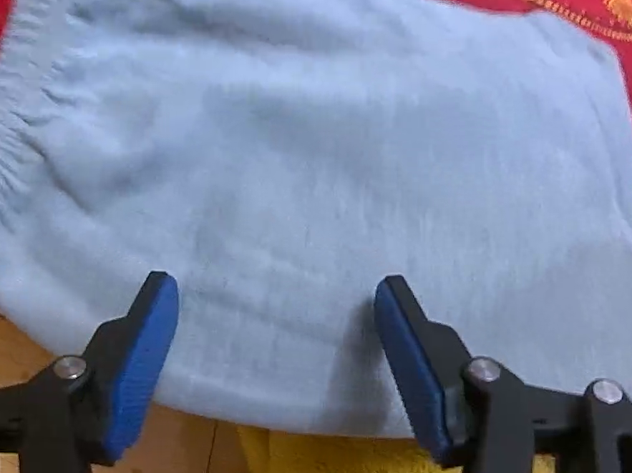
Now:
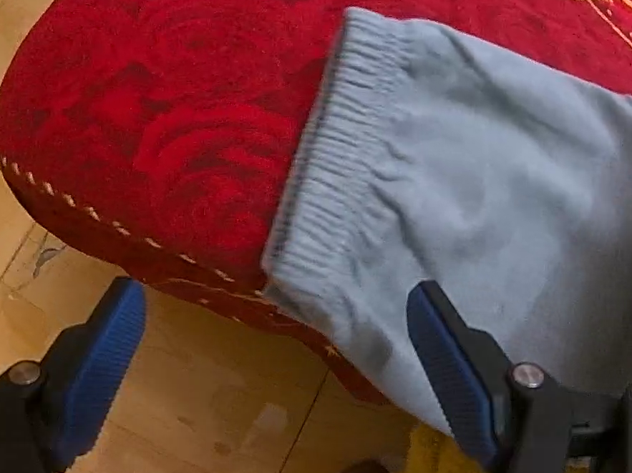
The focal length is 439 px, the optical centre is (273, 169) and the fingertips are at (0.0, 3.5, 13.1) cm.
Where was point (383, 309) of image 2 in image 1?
[42, 255]
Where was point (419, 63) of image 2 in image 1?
[92, 5]
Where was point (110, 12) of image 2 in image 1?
out of view
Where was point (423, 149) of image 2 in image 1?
[98, 87]
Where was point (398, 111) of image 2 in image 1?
[63, 57]
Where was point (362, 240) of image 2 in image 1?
[7, 187]
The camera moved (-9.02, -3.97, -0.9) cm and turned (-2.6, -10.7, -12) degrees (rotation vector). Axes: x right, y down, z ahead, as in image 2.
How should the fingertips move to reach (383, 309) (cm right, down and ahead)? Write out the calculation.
Match in image 1: (42, 255)
Lens distortion: too large to triangulate
Estimated depth ≈ 13.9 cm
Right of the camera ≈ 3.7 cm
Down from the camera ≈ 4.7 cm
Offset = (right, down, depth) - fingertips = (3.7, 4.7, 13.9) - (0.0, 3.5, 13.1) = (3.7, 1.2, 0.8) cm
Would closing now pinch that exact spot? maybe
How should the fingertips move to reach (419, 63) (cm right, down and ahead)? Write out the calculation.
Match in image 1: (92, 5)
Lens distortion: too large to triangulate
Estimated depth ≈ 17.5 cm
Right of the camera ≈ 6.2 cm
Down from the camera ≈ -4.5 cm
Offset = (right, down, depth) - fingertips = (6.2, -4.5, 17.5) - (0.0, 3.5, 13.1) = (6.2, -8.0, 4.4) cm
Would closing now pinch that exact spot? no
